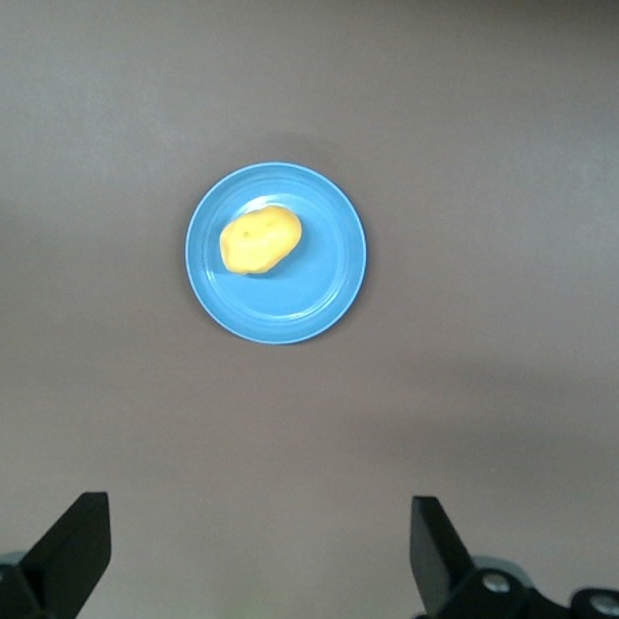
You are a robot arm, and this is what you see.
Prompt: Are the jaws located left of the yellow potato located at (259, 237) in this frame? (Y/N)
Response: N

Prompt: Is the gap between the gripper fingertips and the plate located at (285, 305) larger than 0.18 metres, measured in a straight line? (Y/N)
Response: Y

Prompt: Hey, if I nudge the gripper 0.6 metres forward, are the fingertips going to end up short of the yellow potato located at (259, 237)? (Y/N)
Response: N

